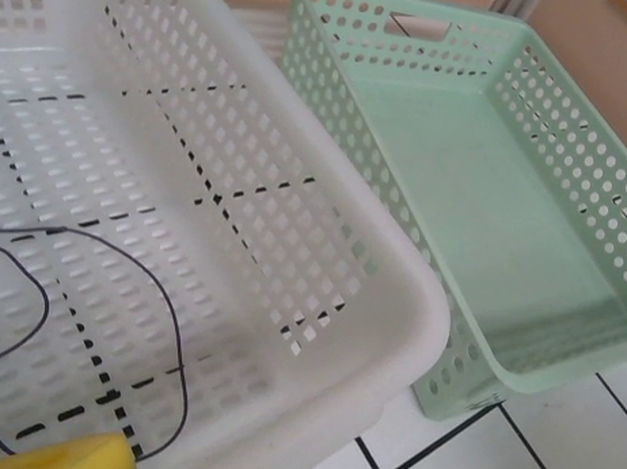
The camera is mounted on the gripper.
**Question:** Suppose a camera move to centre the teal basket located at column 569, row 267 is too large. Which side of centre will the teal basket located at column 569, row 267 end up on, left or right?
A) right B) left
**Answer:** B)

**Question:** Suppose the left side of the image were blacked out. Would the part of the teal basket located at column 569, row 267 be hidden?
A) yes B) no
**Answer:** B)

**Question:** To move the white basket located at column 135, row 122 away from the middle of the image, do I slide it right or left?
A) right B) left
**Answer:** B)

